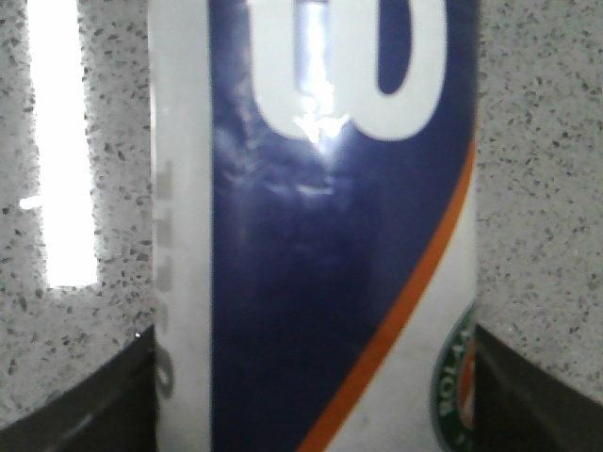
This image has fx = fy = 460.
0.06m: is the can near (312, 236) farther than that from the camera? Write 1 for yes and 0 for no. 1
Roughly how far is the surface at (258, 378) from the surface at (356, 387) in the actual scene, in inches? 0.6
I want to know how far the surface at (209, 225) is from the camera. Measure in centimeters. 7.5
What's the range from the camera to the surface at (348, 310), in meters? 0.076
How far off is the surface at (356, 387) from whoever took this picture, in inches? 2.9
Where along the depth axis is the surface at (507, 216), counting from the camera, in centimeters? 17.4
